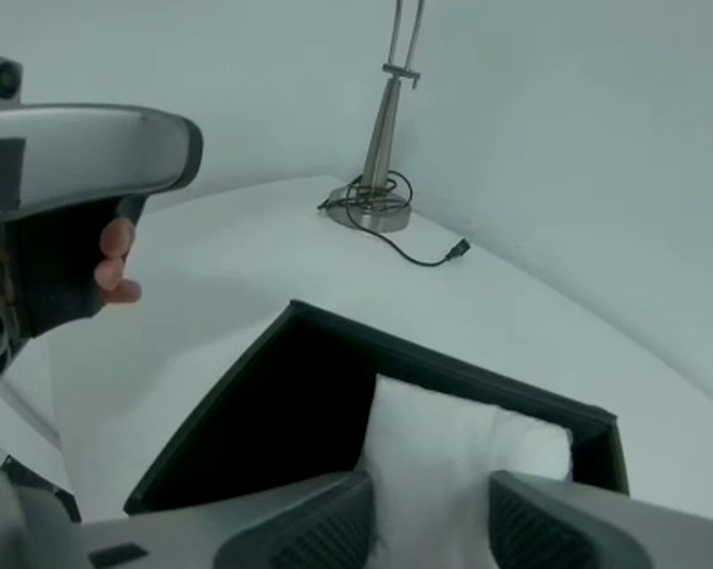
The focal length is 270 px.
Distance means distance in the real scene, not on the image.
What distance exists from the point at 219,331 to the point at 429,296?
239 mm

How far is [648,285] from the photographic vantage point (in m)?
0.28

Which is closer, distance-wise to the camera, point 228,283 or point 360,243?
point 228,283

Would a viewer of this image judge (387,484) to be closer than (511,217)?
Yes

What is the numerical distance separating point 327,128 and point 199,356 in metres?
0.62

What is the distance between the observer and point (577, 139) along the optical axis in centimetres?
32.0

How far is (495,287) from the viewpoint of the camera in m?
0.37

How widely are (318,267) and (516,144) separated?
0.38 metres

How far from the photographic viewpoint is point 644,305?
286 millimetres

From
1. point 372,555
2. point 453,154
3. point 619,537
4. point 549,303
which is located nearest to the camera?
point 619,537

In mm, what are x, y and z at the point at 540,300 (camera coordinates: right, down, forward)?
(274, 15, 355)

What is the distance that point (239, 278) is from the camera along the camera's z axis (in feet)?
1.11

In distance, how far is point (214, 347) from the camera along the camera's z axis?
10.00 inches

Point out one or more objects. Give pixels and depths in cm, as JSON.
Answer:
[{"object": "tissue pack", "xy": [440, 475], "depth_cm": 9.2}, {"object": "box wall", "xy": [274, 402], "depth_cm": 15.5}]

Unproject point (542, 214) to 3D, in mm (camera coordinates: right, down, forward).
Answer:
(301, -131, 396)

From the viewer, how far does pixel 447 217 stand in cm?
54.5

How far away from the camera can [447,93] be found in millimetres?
465

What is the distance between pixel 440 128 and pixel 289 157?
351 millimetres
